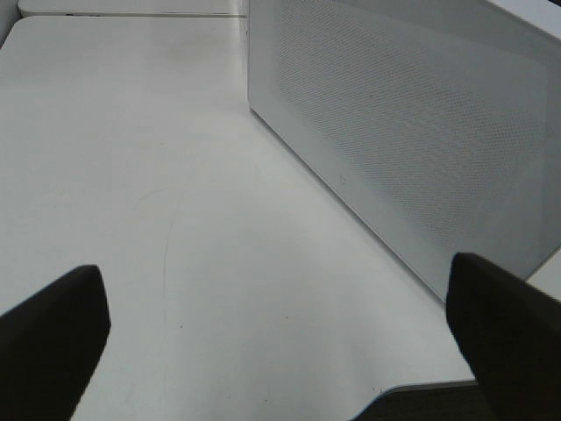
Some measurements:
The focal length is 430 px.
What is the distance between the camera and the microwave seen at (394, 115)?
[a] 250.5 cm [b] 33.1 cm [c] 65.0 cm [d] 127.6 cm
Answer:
b
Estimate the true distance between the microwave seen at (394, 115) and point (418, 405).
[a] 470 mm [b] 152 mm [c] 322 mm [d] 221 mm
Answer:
d
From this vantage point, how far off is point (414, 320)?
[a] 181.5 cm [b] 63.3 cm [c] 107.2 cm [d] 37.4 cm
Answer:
d
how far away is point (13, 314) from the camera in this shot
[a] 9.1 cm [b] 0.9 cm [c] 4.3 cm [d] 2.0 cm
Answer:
a
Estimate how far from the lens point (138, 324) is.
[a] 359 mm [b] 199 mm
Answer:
a
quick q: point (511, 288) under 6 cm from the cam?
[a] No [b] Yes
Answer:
a
